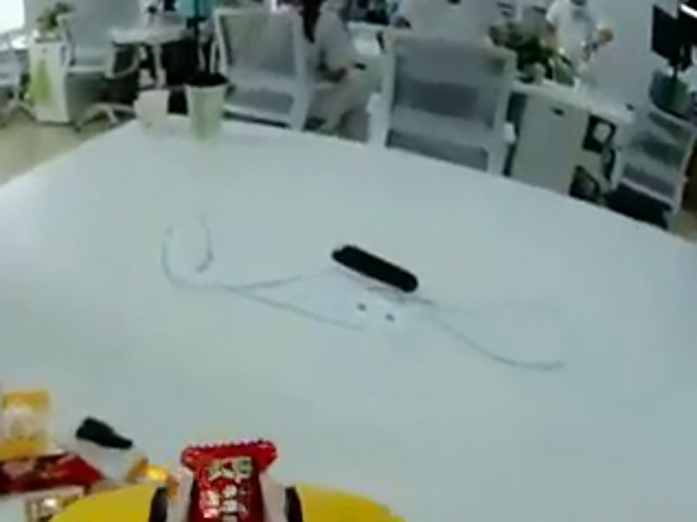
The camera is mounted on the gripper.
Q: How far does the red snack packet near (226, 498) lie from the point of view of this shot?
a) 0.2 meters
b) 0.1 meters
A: b
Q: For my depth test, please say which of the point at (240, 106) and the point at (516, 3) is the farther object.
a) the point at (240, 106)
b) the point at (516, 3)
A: b
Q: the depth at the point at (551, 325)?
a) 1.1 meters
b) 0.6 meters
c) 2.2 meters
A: b
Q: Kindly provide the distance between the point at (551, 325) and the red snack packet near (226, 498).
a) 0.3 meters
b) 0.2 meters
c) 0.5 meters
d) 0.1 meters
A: c
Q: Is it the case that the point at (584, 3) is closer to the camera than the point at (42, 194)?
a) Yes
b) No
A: b
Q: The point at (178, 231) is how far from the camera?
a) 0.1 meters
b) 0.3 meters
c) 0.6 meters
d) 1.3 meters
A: c
